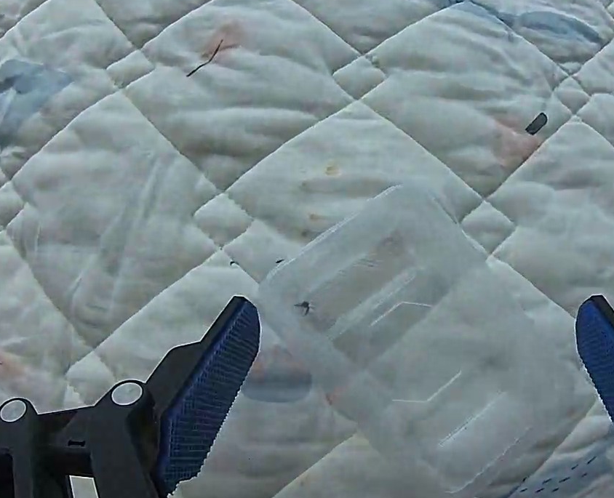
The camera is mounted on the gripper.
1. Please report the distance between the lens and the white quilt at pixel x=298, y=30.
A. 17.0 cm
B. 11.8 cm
A.
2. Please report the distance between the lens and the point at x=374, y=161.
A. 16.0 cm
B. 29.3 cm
A.
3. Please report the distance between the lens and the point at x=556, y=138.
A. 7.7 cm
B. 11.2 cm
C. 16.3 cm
C.
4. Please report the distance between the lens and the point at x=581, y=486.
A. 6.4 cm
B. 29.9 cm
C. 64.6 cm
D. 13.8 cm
D.
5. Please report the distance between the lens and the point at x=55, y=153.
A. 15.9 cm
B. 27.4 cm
A.
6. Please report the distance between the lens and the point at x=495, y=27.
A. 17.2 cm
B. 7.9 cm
A.
